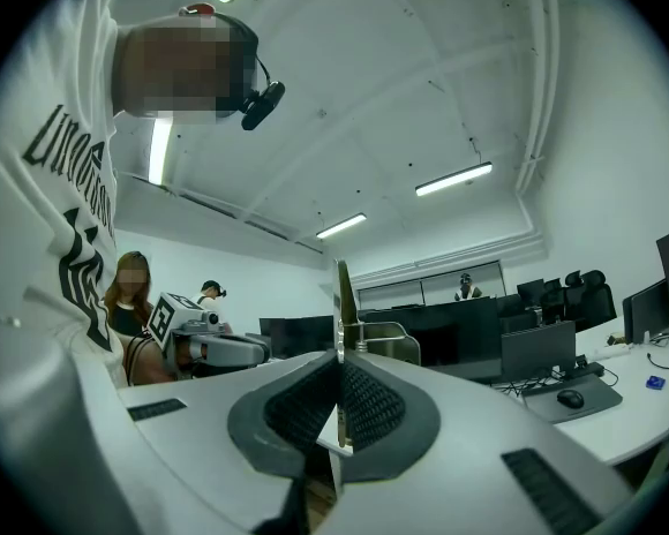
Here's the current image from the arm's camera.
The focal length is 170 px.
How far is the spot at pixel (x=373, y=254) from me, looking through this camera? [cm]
436.4 cm.

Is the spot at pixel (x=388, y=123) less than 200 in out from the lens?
Yes.

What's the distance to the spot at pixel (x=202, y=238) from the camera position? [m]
2.922 m.

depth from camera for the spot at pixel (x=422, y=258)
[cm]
327.5 cm.

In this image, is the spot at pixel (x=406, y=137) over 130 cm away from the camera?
Yes.

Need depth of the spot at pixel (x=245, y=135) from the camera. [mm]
1890 mm.

